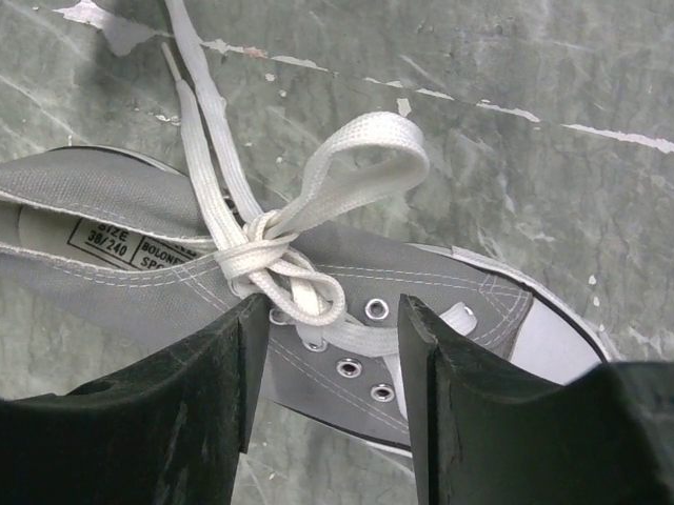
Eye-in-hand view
The gripper tips — how far from the shoe?
[A] 64 millimeters
[B] 45 millimeters
[C] 32 millimeters

A

